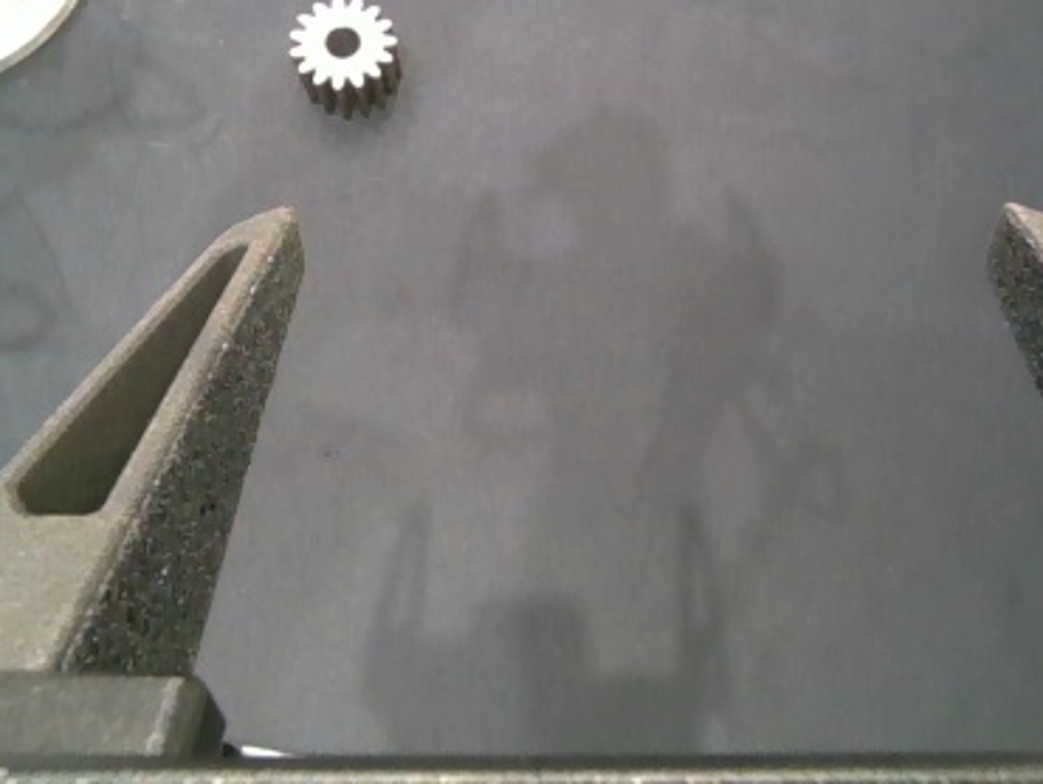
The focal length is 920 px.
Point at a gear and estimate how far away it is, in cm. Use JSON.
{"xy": [345, 46], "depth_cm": 37.7}
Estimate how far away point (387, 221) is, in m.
0.38
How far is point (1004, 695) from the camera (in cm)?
34.0
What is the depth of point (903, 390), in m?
0.37
